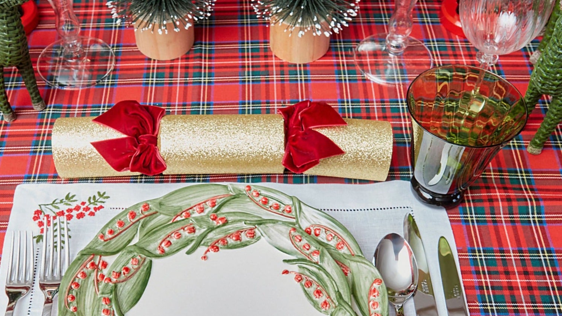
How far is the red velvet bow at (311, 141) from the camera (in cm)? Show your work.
Endpoints: (303, 100), (302, 172)
Physical span ~ 9.4 cm
Apparent span = sqrt((303 - 302)**2 + (172 - 100)**2) = 72 px
Focal length ~ 590 px
Depth = focal length * physical span / apparent span = 590 * 9.4 / 72 = 77.0 cm
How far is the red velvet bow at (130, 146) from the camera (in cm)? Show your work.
Endpoints: (91, 143), (157, 143)
Physical span ~ 8.6 cm
Apparent span = 157 - 91 = 66 px
Depth = focal length * physical span / apparent span = 590 * 8.6 / 66 = 76.9 cm
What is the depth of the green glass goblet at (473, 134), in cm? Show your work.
Endpoints: (455, 65), (455, 204)
Physical span ~ 17.4 cm
Apparent span = 204 - 65 = 139 px
Depth = focal length * physical span / apparent span = 590 * 17.4 / 139 = 73.9 cm
